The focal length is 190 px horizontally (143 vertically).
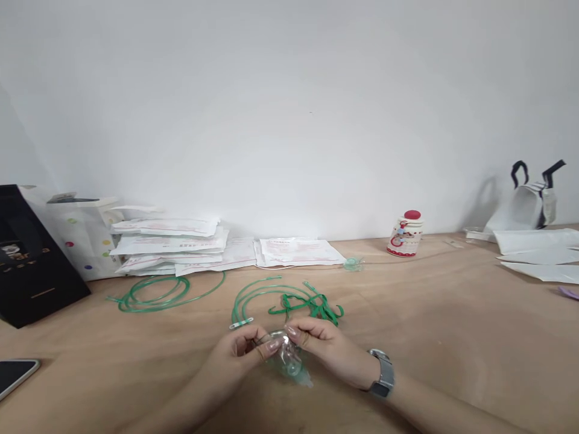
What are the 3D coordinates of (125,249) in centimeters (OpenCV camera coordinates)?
(-38.0, 10.0, 40.8)

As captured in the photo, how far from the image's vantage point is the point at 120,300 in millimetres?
382

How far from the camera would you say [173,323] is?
33.6 centimetres

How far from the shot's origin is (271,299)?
16.29 inches

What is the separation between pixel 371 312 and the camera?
0.388 meters

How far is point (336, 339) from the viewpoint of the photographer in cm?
22.3

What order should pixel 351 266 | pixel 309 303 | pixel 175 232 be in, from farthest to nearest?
pixel 351 266
pixel 175 232
pixel 309 303

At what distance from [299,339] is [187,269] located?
1.143 feet

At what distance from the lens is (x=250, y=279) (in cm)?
48.2

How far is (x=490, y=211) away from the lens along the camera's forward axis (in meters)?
0.813

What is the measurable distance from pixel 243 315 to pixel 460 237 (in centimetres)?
85.3

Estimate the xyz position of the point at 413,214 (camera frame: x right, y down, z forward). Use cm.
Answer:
(35.2, -0.8, 58.0)

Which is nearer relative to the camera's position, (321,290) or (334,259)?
(321,290)

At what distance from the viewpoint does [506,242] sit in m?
0.642

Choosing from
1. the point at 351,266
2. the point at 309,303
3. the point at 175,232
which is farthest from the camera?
the point at 351,266

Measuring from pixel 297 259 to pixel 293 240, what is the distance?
131mm

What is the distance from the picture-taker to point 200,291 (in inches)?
16.85

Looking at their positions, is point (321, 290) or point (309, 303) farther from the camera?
point (321, 290)

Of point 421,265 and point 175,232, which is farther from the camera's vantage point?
point 421,265

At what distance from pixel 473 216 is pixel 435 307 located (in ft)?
2.061

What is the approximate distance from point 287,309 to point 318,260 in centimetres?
21.6

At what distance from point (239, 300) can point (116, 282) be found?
0.332 metres

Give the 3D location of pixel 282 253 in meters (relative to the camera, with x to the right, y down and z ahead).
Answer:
(-0.021, 0.147, 0.578)
